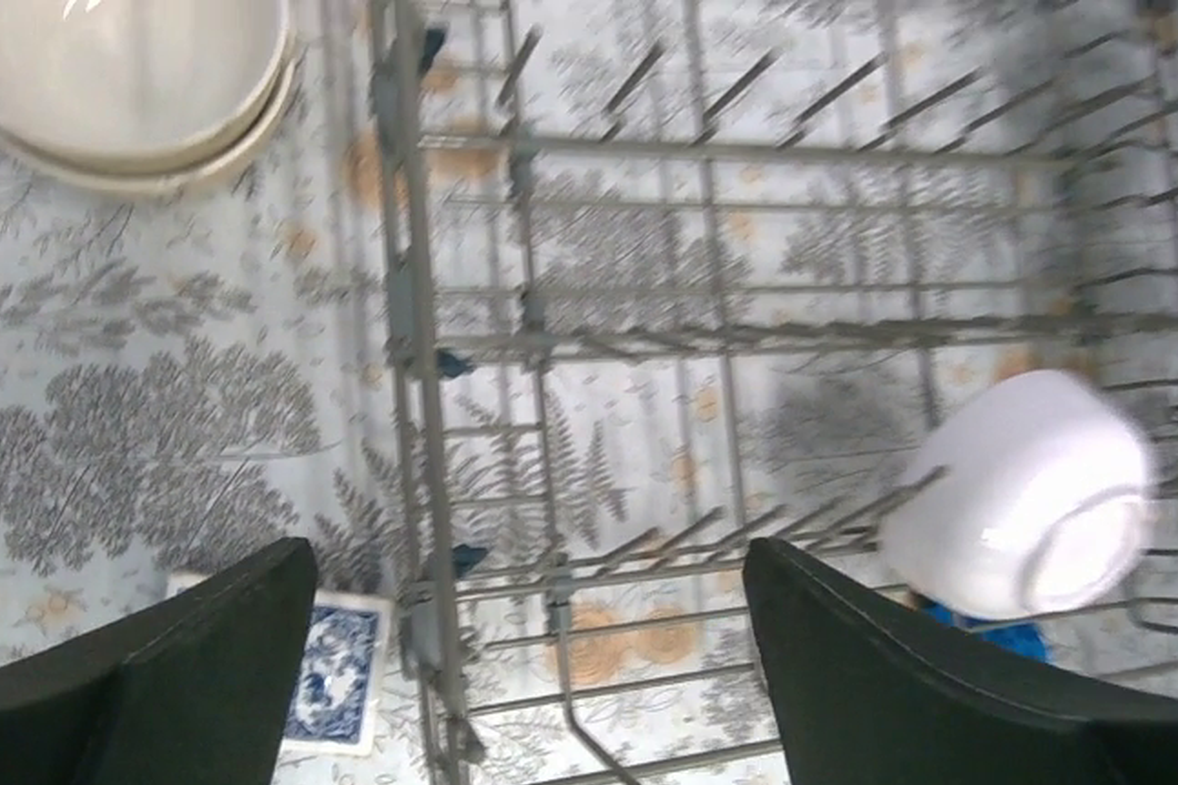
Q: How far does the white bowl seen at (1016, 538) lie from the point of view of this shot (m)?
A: The depth is 0.295 m.
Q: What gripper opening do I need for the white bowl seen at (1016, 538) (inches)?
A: About 3.9 in, judging by the image.
